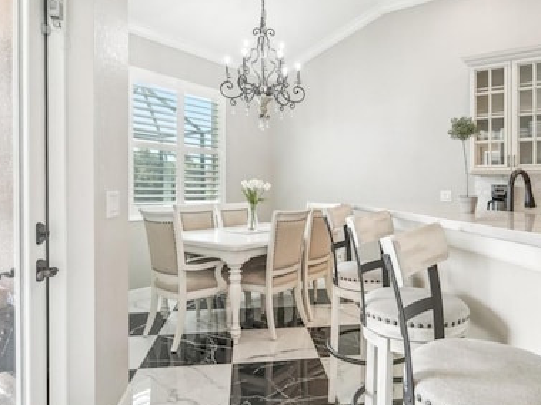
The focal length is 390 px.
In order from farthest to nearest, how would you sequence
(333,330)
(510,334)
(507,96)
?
(507,96)
(333,330)
(510,334)

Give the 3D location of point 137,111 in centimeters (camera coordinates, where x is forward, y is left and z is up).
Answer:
(416, 136, 96)

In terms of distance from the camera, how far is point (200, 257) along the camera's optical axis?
3277 millimetres

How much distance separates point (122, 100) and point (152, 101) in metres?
2.49

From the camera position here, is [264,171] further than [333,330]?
Yes

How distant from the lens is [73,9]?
1588 millimetres

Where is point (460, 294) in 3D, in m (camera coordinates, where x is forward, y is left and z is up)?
(1.76, -0.90, -0.43)

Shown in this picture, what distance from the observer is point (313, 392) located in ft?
7.35

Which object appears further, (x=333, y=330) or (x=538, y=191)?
(x=538, y=191)

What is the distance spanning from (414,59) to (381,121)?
0.74 meters

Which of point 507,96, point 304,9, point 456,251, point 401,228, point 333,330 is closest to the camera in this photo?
point 456,251

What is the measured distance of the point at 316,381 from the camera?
2369mm

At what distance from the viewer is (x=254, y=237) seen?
3305 millimetres

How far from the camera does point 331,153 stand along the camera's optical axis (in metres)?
4.82

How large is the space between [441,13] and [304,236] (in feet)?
8.73

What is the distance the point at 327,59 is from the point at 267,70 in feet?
2.60

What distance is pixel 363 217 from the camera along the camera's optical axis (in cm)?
162

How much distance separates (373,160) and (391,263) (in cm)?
349

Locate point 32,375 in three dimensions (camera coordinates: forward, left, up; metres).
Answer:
(1.56, 0.86, -0.63)

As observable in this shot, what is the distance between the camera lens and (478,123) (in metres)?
3.33

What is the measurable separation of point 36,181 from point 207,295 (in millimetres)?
1714

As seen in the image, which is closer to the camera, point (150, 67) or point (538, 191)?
point (538, 191)

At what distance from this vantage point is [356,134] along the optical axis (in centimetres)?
451
